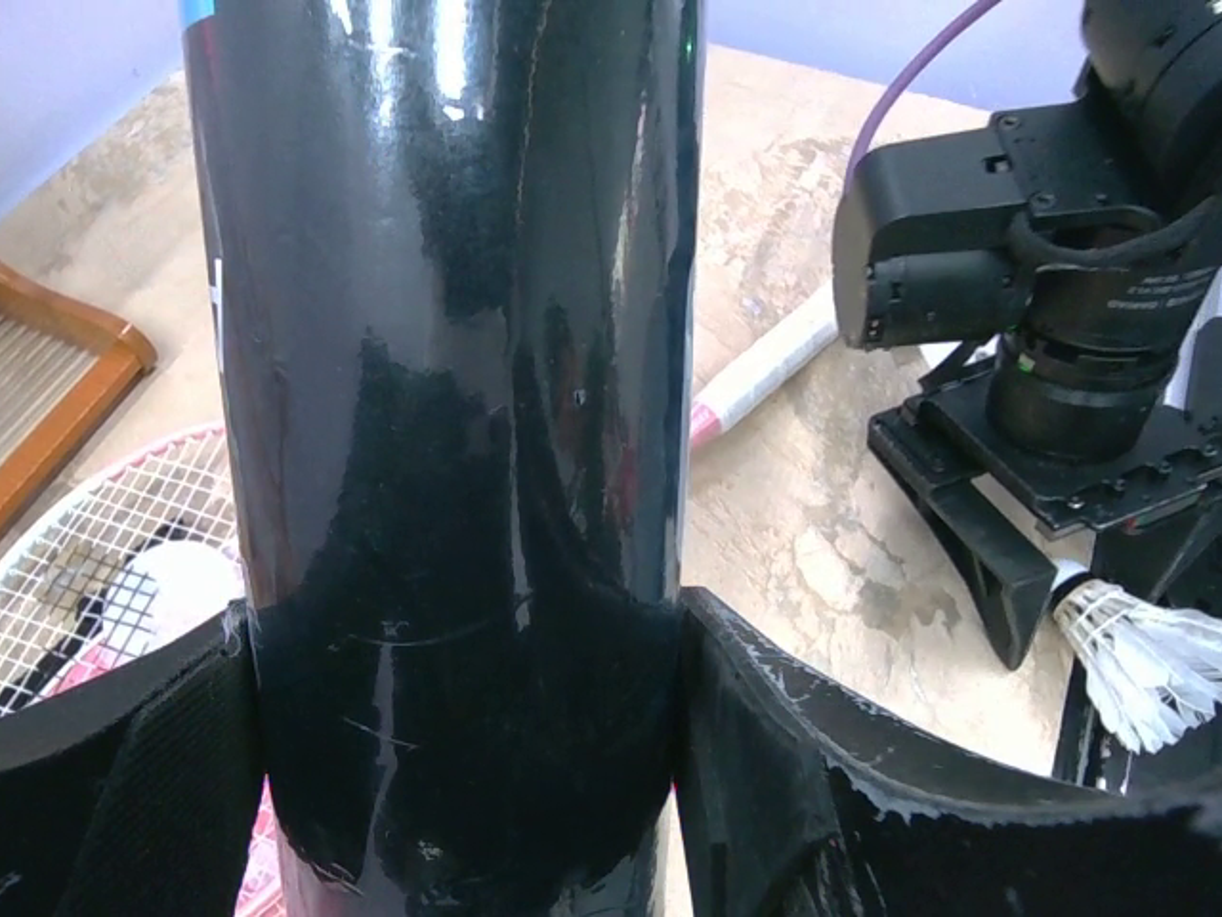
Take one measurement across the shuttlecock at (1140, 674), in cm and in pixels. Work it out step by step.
True size ≈ 5.8 cm
Edge pixels: (1117, 738), (1166, 607)
Apparent size = √((1166 − 1117)² + (738 − 607)²) = 140 px
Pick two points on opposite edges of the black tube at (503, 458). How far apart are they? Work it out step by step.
True size ≈ 5.7 cm
Edge pixels: (233, 458), (684, 458)
Apparent size = 684 − 233 = 451 px
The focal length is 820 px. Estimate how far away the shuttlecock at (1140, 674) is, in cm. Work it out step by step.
Distance = focal length × true size / apparent size = 820 × 5.8 / 140 = 34.0 cm
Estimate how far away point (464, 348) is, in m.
0.088
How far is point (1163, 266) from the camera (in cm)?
24.4
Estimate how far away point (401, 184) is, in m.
0.083
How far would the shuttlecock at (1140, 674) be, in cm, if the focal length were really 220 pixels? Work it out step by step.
Distance = focal length × true size / apparent size = 220 × 5.8 / 140 = 9.1 cm
